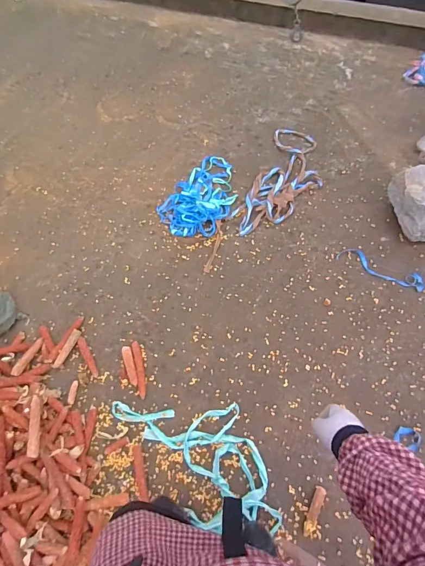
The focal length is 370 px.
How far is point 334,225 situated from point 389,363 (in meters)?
0.66

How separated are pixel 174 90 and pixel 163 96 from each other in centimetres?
8.8

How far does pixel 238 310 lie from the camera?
151.6cm

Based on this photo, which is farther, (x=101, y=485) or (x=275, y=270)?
(x=275, y=270)

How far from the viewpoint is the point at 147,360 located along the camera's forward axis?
1444 mm

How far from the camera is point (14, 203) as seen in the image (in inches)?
75.56

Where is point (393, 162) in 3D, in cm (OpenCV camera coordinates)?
(90.4, -60.5, 182.6)

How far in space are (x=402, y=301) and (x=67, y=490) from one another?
1.42 m

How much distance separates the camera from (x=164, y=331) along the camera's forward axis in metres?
1.50

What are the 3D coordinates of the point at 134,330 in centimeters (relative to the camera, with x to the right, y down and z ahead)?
(-32.1, 19.6, 150.5)

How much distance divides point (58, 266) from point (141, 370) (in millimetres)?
662

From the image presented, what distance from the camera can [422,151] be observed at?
6.028ft

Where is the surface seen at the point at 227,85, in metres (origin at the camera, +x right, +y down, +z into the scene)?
(0.096, -1.229, 2.266)

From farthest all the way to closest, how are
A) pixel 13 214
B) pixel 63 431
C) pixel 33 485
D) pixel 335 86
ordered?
pixel 335 86 > pixel 13 214 > pixel 63 431 > pixel 33 485

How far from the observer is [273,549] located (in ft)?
3.62

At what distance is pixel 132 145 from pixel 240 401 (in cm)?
150.7

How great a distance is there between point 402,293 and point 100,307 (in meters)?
1.27

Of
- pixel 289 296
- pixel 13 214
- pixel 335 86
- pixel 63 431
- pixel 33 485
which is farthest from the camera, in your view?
pixel 335 86

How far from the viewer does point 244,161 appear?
1906mm

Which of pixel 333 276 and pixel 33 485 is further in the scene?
pixel 333 276

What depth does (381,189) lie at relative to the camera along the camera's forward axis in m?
1.75

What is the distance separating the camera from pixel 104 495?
1242 mm

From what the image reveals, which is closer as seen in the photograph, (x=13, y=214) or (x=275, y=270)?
(x=275, y=270)
